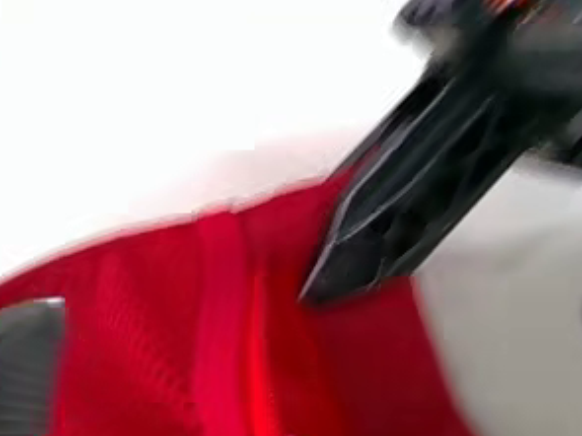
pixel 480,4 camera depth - 18.7cm
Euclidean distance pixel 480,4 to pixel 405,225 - 6.0cm
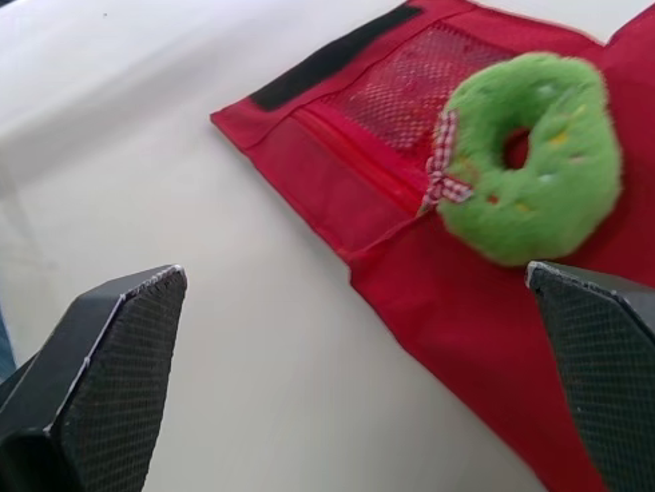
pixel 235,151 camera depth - 30.9cm
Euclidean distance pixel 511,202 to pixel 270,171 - 14.8cm
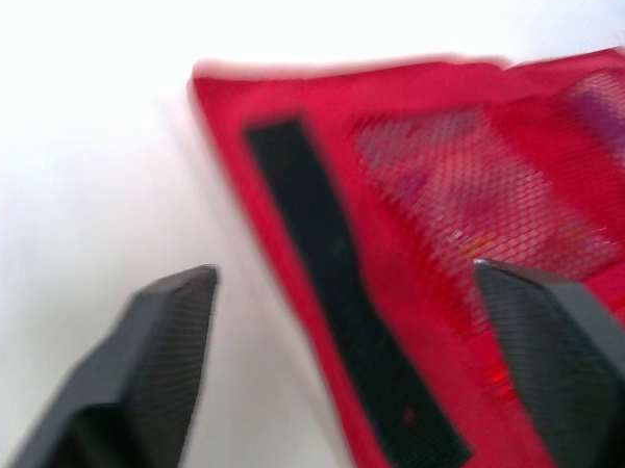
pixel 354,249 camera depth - 13.7cm
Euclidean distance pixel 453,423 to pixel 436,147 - 10.8cm
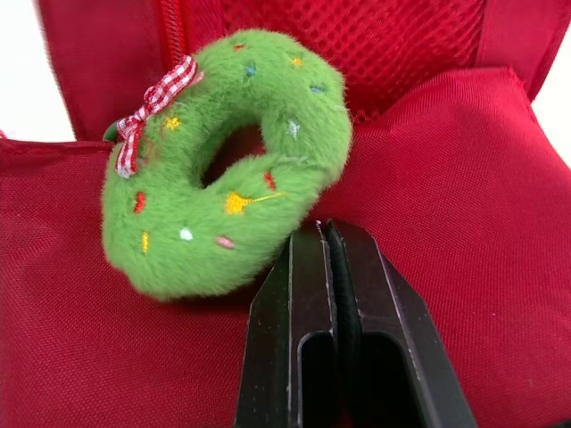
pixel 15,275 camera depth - 8.9cm
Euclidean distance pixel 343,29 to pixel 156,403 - 11.7cm
